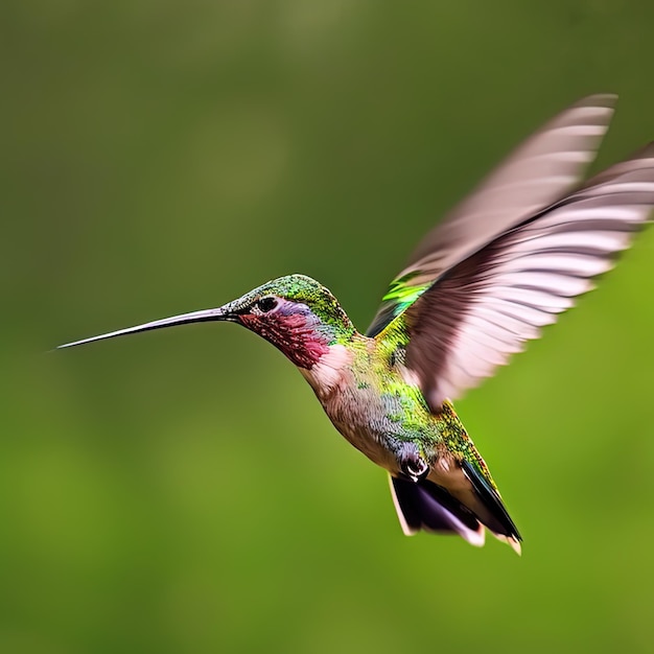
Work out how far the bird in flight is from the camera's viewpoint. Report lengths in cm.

about 25.3 centimetres

